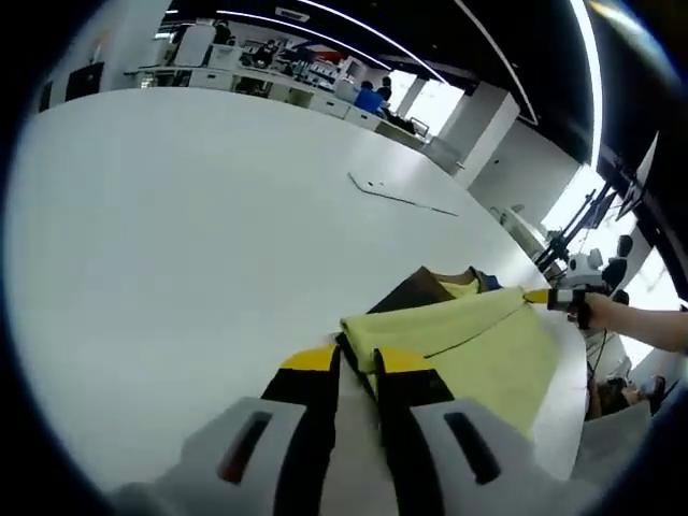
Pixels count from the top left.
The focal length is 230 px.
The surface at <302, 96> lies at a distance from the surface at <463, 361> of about 254.5 centimeters.
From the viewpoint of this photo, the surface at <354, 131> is 69.6 centimeters away.
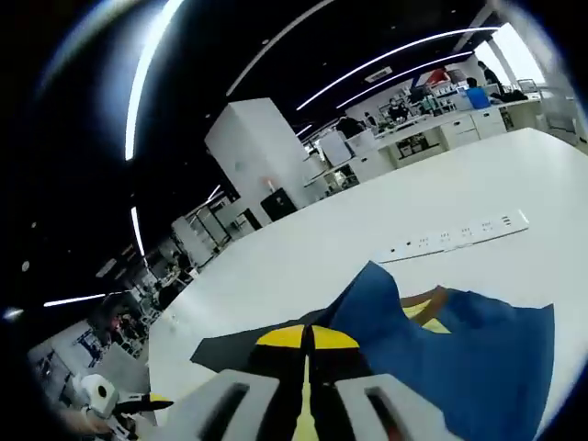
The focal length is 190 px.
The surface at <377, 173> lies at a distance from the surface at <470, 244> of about 196.6 centimeters.
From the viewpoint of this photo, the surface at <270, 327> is 34.9 centimeters away.
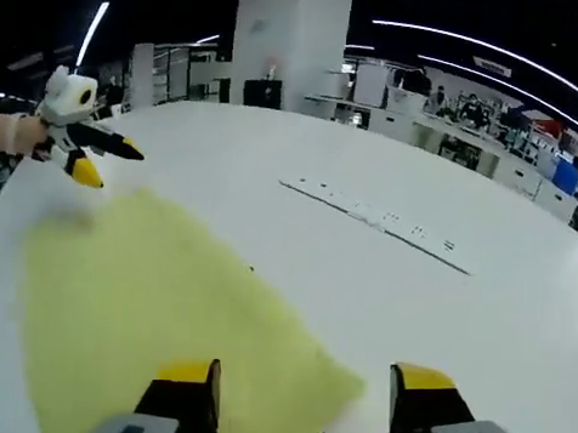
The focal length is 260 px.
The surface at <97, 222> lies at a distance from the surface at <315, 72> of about 286.7 centimeters.
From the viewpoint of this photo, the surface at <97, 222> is 26.2 centimeters away.
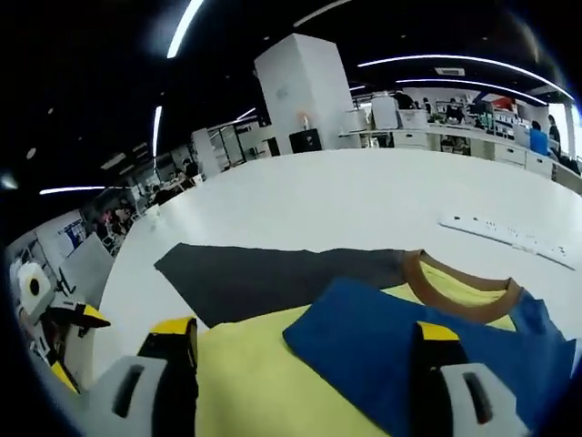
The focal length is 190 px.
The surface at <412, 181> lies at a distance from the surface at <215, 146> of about 624.6 centimeters.
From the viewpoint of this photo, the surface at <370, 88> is 447.5 centimeters away.
